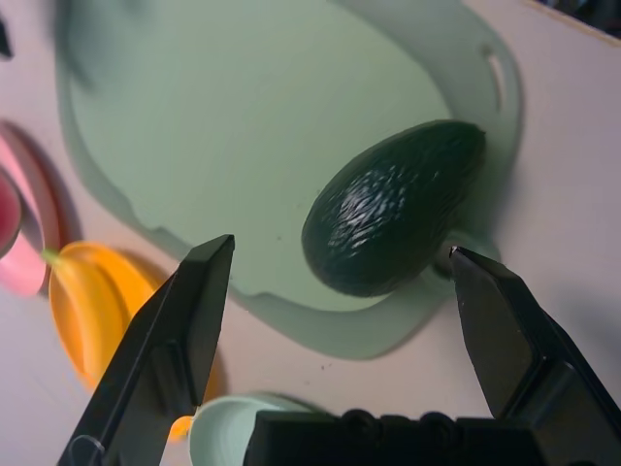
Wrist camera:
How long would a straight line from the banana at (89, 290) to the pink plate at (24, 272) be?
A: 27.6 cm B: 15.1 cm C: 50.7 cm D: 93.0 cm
B
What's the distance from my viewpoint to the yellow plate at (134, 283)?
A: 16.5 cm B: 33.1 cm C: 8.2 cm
B
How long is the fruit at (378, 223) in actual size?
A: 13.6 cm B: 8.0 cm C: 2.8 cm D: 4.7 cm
B
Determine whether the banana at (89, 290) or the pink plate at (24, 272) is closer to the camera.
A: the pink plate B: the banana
B
